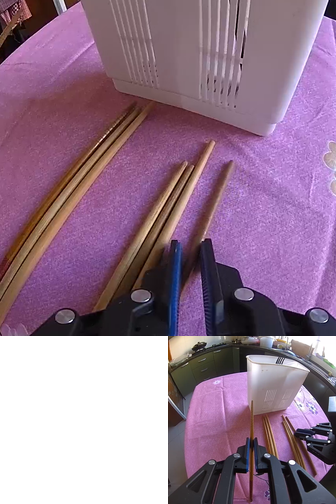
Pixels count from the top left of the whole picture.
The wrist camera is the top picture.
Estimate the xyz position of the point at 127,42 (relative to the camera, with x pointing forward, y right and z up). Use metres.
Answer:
(0.137, -0.026, 0.079)

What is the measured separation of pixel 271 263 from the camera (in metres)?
0.12

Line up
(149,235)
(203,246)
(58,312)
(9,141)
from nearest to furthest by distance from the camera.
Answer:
(58,312)
(203,246)
(149,235)
(9,141)

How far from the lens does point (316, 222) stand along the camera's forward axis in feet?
0.41

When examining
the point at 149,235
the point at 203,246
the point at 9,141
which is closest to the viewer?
the point at 203,246

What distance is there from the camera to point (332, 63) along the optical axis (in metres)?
0.20

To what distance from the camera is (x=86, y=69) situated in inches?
8.64

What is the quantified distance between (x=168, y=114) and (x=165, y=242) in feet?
0.30

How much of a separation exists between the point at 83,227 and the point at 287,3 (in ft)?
0.52

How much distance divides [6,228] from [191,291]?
0.447 feet

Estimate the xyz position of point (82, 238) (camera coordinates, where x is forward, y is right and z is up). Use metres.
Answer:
(0.136, -0.052, -0.041)

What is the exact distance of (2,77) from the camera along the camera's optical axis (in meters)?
0.25

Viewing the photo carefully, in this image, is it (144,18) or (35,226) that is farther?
(35,226)

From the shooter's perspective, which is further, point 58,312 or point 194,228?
point 194,228

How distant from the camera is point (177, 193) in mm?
143

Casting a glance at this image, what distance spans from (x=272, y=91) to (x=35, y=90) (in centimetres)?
22.0

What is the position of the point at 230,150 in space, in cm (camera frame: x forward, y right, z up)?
(15.5, 4.0, 1.2)

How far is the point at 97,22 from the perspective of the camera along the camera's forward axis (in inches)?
5.16

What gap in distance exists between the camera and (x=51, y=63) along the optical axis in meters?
0.24

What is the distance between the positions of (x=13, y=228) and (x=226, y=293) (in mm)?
148

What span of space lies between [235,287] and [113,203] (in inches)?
3.56

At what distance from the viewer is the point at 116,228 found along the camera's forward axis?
0.14 metres

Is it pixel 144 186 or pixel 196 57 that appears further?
pixel 144 186
